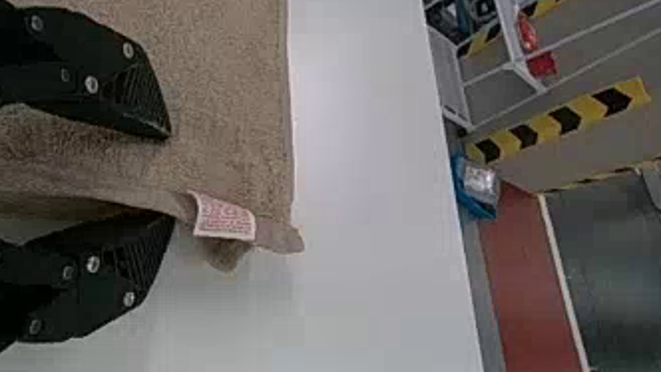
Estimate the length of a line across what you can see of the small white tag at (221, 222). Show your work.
True size ≈ 1.7 cm
Edge pixels: (220, 238), (224, 202)
Size in pixels = √((224 − 220)² + (238 − 202)²) = 36 px
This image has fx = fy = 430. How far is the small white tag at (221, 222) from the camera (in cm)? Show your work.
Depth = focal length × true size / size in pixels = 430 × 1.7 / 36 = 20.3 cm
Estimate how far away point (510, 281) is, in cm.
222.3
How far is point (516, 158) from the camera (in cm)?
220.5
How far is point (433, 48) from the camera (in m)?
2.25
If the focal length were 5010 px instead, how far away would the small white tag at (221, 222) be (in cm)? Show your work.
Depth = focal length × true size / size in pixels = 5010 × 1.7 / 36 = 236.6 cm
